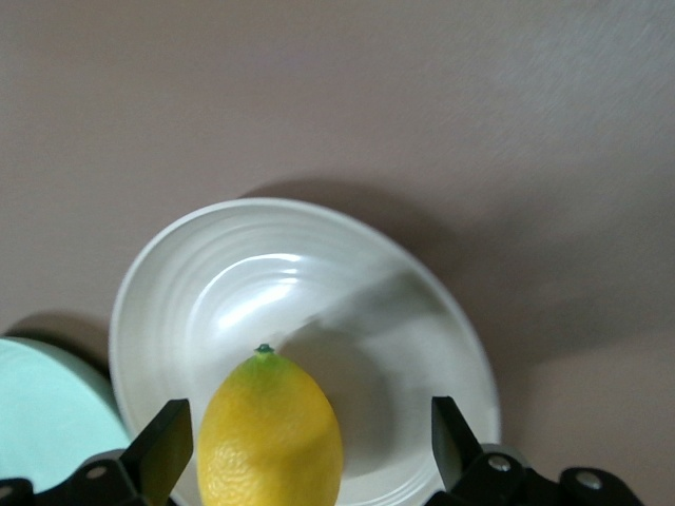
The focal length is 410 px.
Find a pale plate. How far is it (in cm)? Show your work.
Location: (289, 274)
Opposite edges: (123, 283), (498, 414)
Size in the image = sqrt((498 - 123)^2 + (414 - 283)^2) = 397 px
Physical size: about 18.3 cm
Distance from the camera = focal length * physical size / size in the image = 410 * 18.3 / 397 = 18.9 cm
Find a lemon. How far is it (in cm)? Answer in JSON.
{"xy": [268, 443], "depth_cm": 14.9}
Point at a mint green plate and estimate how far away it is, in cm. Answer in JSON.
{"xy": [59, 416], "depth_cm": 27.8}
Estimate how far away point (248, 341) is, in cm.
20.8
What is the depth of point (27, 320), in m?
0.275
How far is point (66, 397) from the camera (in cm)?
27.1
